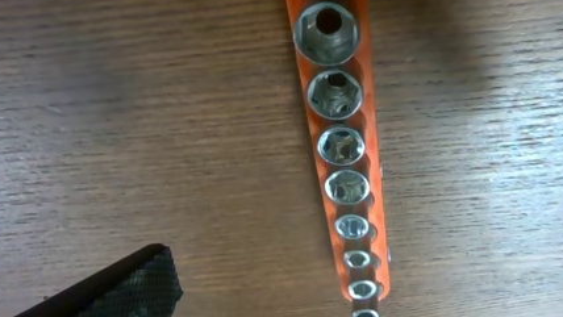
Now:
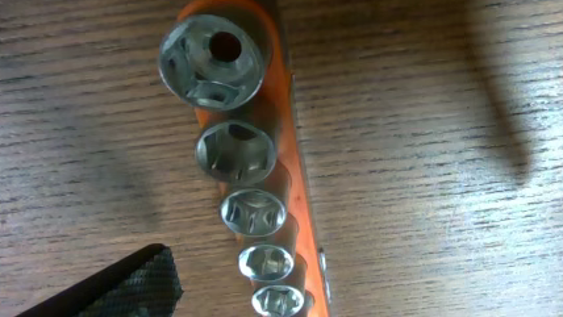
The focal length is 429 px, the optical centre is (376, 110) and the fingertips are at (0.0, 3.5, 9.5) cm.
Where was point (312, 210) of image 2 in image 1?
[373, 119]
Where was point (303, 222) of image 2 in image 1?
[369, 121]
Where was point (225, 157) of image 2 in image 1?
[314, 42]
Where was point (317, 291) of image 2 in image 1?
[377, 193]
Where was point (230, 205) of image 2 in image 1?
[316, 88]
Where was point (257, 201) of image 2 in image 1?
[334, 94]
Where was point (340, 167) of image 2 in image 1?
[401, 77]
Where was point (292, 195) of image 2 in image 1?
[363, 91]
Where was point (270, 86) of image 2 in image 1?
out of view
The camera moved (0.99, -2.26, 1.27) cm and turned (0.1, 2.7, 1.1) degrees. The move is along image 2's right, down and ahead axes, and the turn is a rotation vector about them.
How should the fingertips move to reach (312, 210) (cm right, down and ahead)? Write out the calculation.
Match in image 1: (373, 119)
Lens distortion: small
With the camera's turn undone = (373, 119) rotated by (-0.1, -2.7, -1.1) degrees = (353, 120)
Parallax in y = 120 - 210 = -90 px
Pixels from centre = 120 - 110 = 10 px
Depth = (focal length * move down - pixels from centre * move ahead) / parallax = (429 * (-2.26) - 10 * 1.27) / (-90) = (-969.54 - 12.7) / (-90) = -982.24 / (-90) = 10.9 cm
Right of the camera = (x - centre x) * depth / focal length = (312 - 376) * 10.9 / 429 = -1.6 cm
Down from the camera = (y - centre y) * depth / focal length = (210 - 110) * 10.9 / 429 = 2.5 cm
From the fingertips = (right, down, depth) - fingertips = (-1.6, 2.5, 10.9) - (0.0, 3.5, 9.5) = (-1.6, -1.0, 1.4) cm
Would the fingertips close on that exact spot? no
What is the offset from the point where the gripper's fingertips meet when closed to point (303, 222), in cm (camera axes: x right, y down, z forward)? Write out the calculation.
Match in image 1: (369, 121)
Lens distortion: small
With the camera's turn undone = (369, 121) rotated by (-0.1, -2.7, -1.1) degrees = (349, 122)
Parallax in y = 122 - 222 = -100 px
Pixels from centre = 122 - 110 = 12 px
Depth = (focal length * move down - pixels from centre * move ahead) / parallax = (429 * (-2.26) - 12 * 1.27) / (-100) = (-969.54 - 15.24) / (-100) = -984.78 / (-100) = 9.8 cm
Right of the camera = (x - centre x) * depth / focal length = (303 - 376) * 9.8 / 429 = -1.7 cm
Down from the camera = (y - centre y) * depth / focal length = (222 - 110) * 9.8 / 429 = 2.6 cm
From the fingertips = (right, down, depth) - fingertips = (-1.7, 2.6, 9.8) - (0.0, 3.5, 9.5) = (-1.7, -0.9, 0.3) cm
Would the fingertips close on that exact spot? maybe
